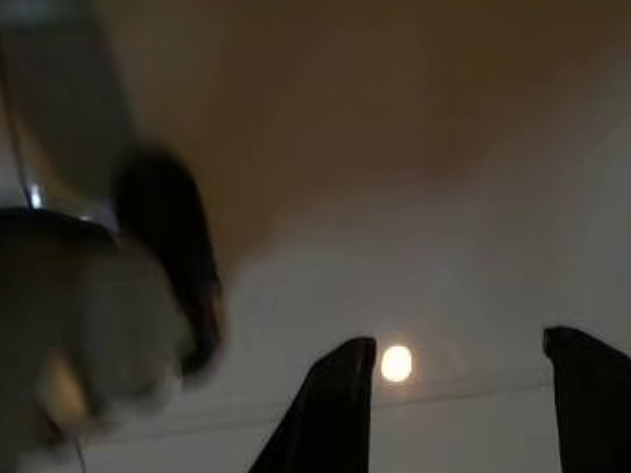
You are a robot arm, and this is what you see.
Q1. Depth of the point at (x=576, y=401) from the viewer, in centimetres?
A1. About 9.0 cm.

Q2. The point at (x=207, y=278) — depth, in centimetres?
A2. About 55.0 cm.

Q3. Give me the range from the camera to the point at (x=464, y=393). (in centimetres)
A3. About 65.0 cm.

